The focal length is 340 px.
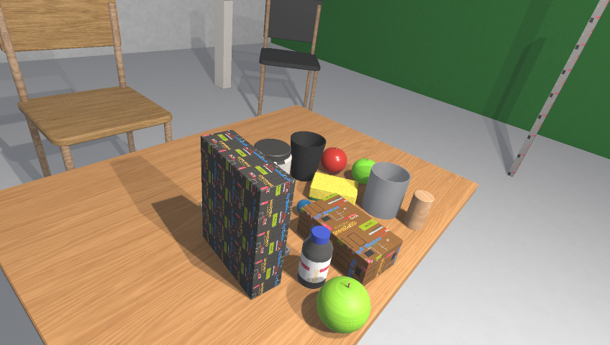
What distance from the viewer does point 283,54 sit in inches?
102.33

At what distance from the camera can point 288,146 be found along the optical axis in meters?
0.724

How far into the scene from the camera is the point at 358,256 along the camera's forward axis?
565 mm

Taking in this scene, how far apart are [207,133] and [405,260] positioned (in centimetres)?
65.2

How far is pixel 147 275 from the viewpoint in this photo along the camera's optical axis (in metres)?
0.547

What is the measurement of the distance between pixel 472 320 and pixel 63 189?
1.397 metres

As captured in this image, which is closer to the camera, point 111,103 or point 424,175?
point 424,175

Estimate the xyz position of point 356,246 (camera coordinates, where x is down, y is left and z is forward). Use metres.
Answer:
(0.127, -0.088, 0.580)

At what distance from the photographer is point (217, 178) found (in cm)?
51.8

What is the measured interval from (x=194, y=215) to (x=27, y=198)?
0.319m

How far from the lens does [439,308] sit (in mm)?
1332

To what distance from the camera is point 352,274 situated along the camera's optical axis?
0.590m

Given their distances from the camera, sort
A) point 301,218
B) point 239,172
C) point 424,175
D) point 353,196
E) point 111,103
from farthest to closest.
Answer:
point 111,103, point 424,175, point 353,196, point 301,218, point 239,172

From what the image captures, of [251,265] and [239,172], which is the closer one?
[239,172]

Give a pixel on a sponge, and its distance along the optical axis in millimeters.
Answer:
(332,185), 782 millimeters

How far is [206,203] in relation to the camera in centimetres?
58.2

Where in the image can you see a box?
(245, 210)

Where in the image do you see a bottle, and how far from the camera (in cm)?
[315, 258], 53.4 cm

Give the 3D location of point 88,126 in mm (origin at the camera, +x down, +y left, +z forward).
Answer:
(-169, 790, 1238)

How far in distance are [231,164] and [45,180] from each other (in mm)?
506

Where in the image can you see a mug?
(385, 192)
